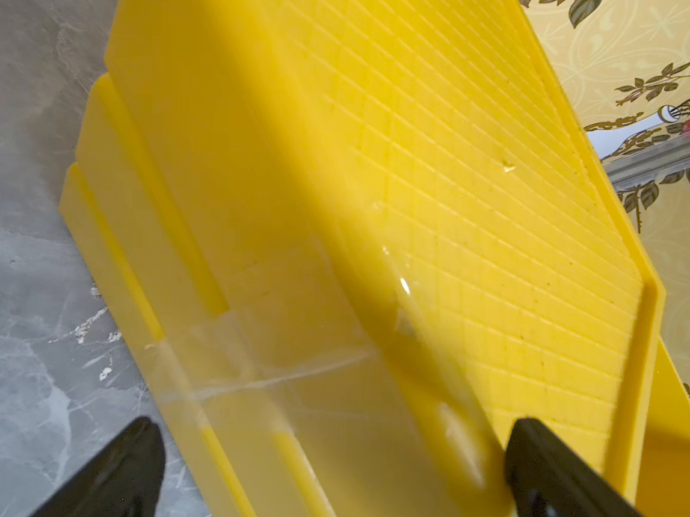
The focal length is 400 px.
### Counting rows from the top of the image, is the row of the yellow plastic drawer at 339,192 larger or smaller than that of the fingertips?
Smaller.

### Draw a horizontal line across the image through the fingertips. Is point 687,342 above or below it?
Above.

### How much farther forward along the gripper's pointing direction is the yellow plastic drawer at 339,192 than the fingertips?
0.7 in forward.

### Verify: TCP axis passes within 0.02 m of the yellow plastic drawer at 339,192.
No

